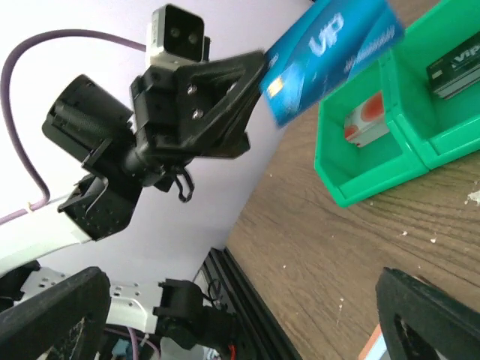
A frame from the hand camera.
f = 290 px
Which direction should the dark card located at (457, 67) be nudged, left or right, to bring it sideways toward the red-and-white block located at (365, 124) in the picture? Answer in JSON.
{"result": "left"}
Does the right side of the frame lie nearer to the red-and-white block located at (365, 124) than the left side does? Answer in JSON.
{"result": "yes"}
Which gripper side, left or right, should face away from the dark card located at (457, 67) for a sideways push, as the camera sees it? Answer in JSON.
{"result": "left"}
